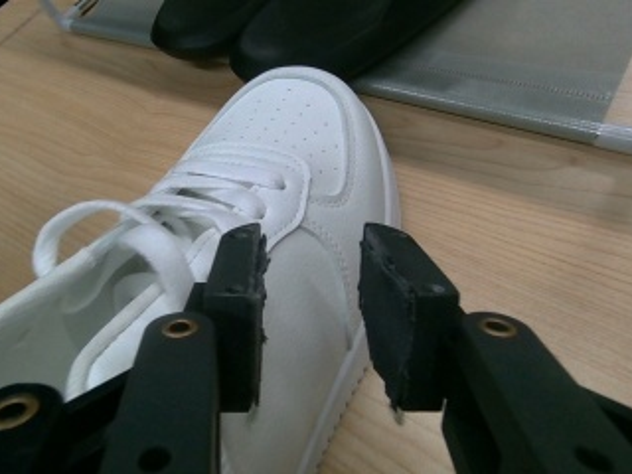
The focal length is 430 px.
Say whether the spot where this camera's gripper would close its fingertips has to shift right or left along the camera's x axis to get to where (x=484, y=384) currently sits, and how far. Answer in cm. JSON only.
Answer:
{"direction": "right", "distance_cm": 2.6}

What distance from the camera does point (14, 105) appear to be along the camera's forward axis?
1.122ft

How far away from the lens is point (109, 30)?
1.180ft

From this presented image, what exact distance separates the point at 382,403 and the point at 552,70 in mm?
196

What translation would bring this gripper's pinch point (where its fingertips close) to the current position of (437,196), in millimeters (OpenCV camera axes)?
(61, -26, 104)

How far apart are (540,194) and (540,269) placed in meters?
0.039

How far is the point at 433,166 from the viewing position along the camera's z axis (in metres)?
0.227

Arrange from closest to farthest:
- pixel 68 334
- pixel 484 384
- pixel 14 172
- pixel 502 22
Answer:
pixel 484 384
pixel 68 334
pixel 502 22
pixel 14 172

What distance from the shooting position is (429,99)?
9.61 inches

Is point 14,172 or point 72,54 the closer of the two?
point 14,172

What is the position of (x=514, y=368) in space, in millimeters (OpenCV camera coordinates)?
(28, 19, 64)

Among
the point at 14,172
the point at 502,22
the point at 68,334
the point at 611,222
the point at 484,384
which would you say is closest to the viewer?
the point at 484,384

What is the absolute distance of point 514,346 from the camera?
69 millimetres

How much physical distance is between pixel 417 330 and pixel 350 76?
198 mm

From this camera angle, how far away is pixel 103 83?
33.2 centimetres

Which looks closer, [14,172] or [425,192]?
[425,192]

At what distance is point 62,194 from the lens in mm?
273

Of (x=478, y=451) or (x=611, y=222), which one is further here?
(x=611, y=222)

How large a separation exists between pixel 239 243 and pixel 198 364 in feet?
0.109

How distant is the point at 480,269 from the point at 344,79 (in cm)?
12.6

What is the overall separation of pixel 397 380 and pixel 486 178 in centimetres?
16.3

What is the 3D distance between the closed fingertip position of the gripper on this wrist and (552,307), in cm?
11.9

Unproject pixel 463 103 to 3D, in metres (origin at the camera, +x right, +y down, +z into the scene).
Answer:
(0.078, -0.071, 0.237)

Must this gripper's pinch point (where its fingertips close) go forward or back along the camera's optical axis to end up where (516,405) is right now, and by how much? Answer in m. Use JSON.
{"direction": "back", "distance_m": 0.056}

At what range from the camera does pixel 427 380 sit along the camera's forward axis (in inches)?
3.06

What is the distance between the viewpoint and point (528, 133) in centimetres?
22.7

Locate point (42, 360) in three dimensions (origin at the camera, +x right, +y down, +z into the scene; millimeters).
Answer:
(-61, 28, 91)
